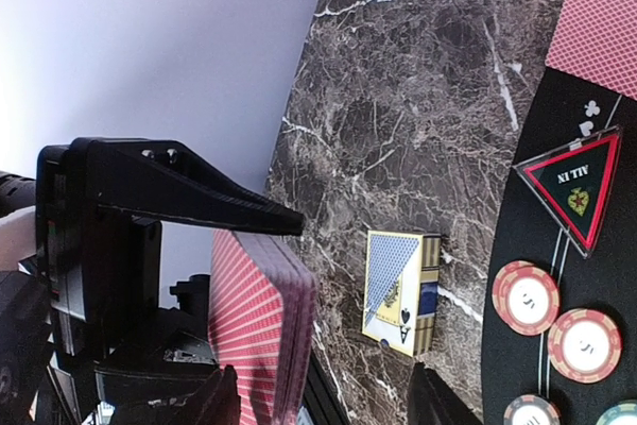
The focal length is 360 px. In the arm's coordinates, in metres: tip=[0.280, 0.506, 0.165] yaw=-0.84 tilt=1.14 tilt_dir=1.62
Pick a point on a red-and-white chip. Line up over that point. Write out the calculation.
Red-and-white chip: pixel (524, 289)
Where the gripper would land: (551, 318)
Gap right in the picture ≈ -0.018 m
Gap up in the picture ≈ 0.016 m
Picture right, in the arm's axes = (cos(yaw), sin(yaw)) = (cos(-0.84), sin(-0.84)) = (0.667, -0.745)
Picture up, in the arm's axes = (-sin(yaw), cos(yaw)) = (0.745, 0.667)
Move = gap right × picture right + gap up × picture up = -0.018 × (0.667, -0.745) + 0.016 × (0.745, 0.667) = (0.000, 0.024) m
Goal = tip + move = (0.280, 0.506) + (0.000, 0.024) = (0.280, 0.530) m
Length of the move = √(0.000² + 0.024²) = 0.024 m
Already lined up (within 0.02 m)? 0.024 ≥ 0.02, so no
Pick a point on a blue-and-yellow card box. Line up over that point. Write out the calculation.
Blue-and-yellow card box: pixel (401, 260)
Where the gripper would land: (551, 318)
Gap right in the picture ≈ -0.115 m
Gap up in the picture ≈ 0.036 m
Picture right, in the arm's axes = (cos(yaw), sin(yaw)) = (cos(-0.84), sin(-0.84)) = (0.667, -0.745)
Picture up, in the arm's axes = (-sin(yaw), cos(yaw)) = (0.745, 0.667)
Move = gap right × picture right + gap up × picture up = -0.115 × (0.667, -0.745) + 0.036 × (0.745, 0.667) = (-0.050, 0.110) m
Goal = tip + move = (0.280, 0.506) + (-0.050, 0.110) = (0.230, 0.616) m
Length of the move = √((-0.050)² + 0.110²) = 0.121 m
Already lined up (within 0.02 m)? 0.121 ≥ 0.02, so no
